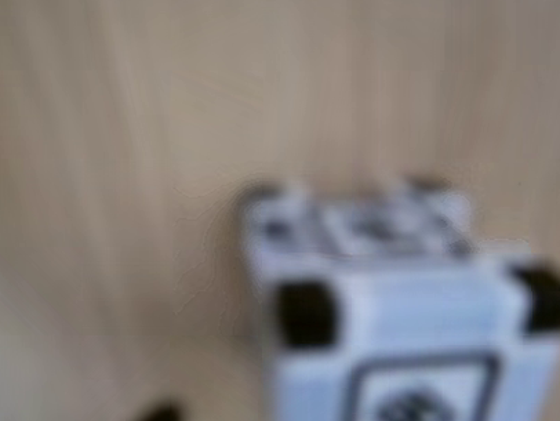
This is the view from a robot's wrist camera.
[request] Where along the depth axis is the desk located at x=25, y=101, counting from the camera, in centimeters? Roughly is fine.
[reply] ~10 centimeters
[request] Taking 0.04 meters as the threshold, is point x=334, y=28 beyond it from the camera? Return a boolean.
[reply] true
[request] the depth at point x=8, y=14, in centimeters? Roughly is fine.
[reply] ~9 centimeters
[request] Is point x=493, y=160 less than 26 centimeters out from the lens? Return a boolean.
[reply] true
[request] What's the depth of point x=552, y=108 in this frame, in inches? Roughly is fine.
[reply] ~4 inches
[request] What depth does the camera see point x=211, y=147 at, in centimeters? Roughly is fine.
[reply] ~11 centimeters
